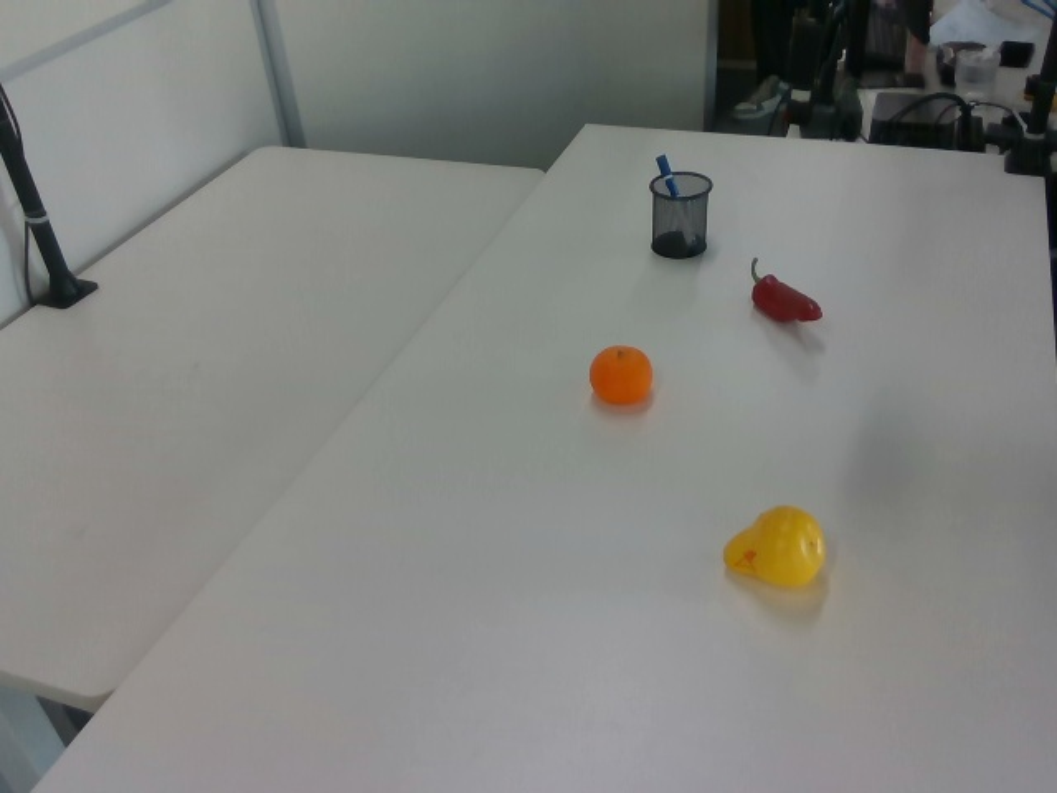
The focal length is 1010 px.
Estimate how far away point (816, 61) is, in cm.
93.4
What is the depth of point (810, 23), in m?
0.923
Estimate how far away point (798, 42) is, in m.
0.933
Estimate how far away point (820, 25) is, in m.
0.921
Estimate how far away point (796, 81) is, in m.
0.948
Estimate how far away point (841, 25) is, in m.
0.957
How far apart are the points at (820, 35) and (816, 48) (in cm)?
1.2
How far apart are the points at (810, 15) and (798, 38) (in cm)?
3.4
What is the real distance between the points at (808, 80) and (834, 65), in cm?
11.9
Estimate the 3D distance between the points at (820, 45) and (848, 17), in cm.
7.9
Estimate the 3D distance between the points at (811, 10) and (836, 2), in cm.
2.3
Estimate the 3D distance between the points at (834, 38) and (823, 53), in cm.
1.9
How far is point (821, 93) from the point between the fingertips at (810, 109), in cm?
4.4
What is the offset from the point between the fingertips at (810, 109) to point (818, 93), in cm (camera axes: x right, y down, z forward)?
1.7, -2.6, 3.0
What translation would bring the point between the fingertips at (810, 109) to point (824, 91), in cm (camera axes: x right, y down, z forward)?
2.3, -2.7, 2.6
